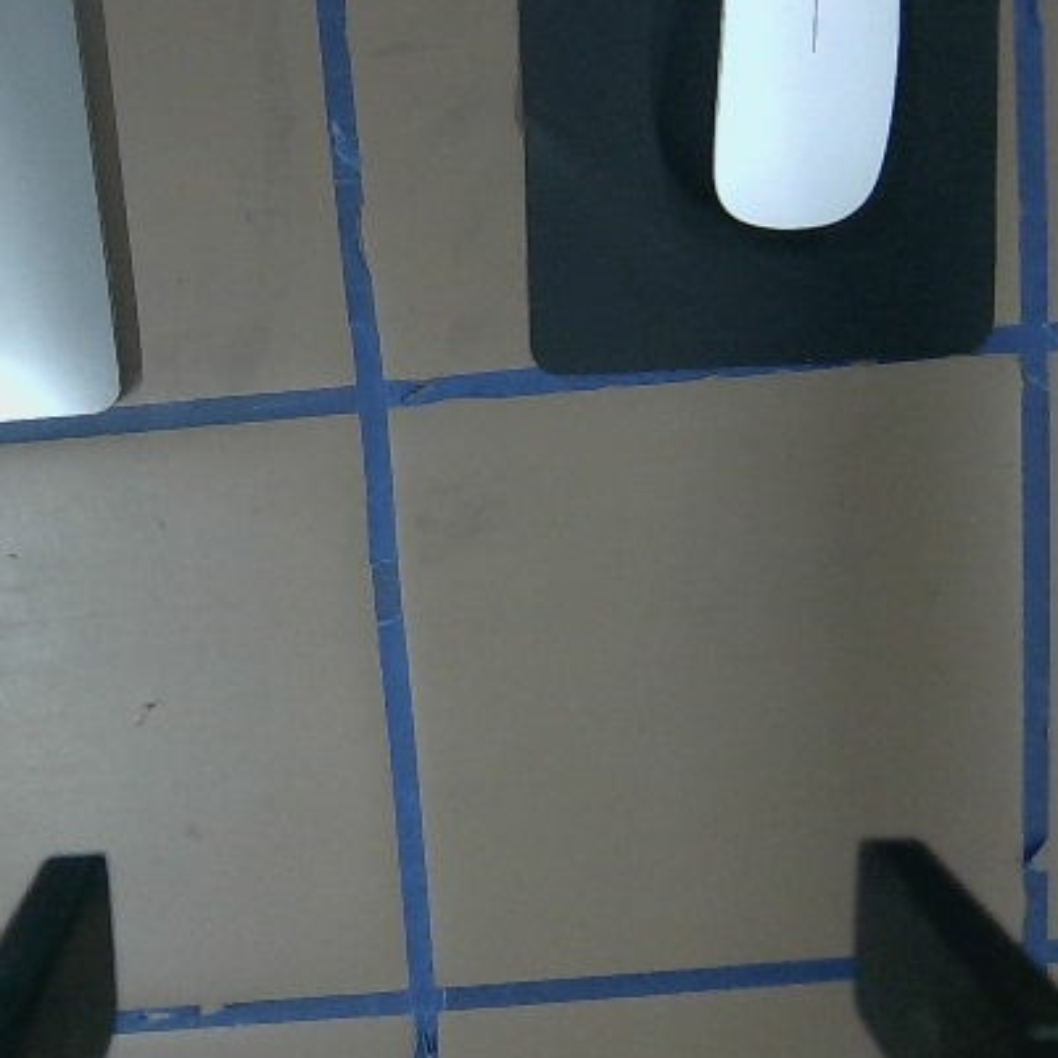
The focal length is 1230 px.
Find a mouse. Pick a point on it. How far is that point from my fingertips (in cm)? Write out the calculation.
Where the fingertips would meet: pixel (475, 874), depth ≈ 16.0 cm
Mouse: pixel (806, 48), depth ≈ 40.1 cm
Ahead = object depth − fingertip depth = 40.1 − 16.0 = 24.1 cm
Right of the fingertips ≈ 12.6 cm
Down from the fingertips ≈ -18.3 cm
Straight-line distance = √(ahead² + right² + down²) = √(24.1² + 12.6² + (-18.3)²) = 32.8 cm
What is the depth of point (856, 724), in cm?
46.3
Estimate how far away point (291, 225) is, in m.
0.435
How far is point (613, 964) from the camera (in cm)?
48.0
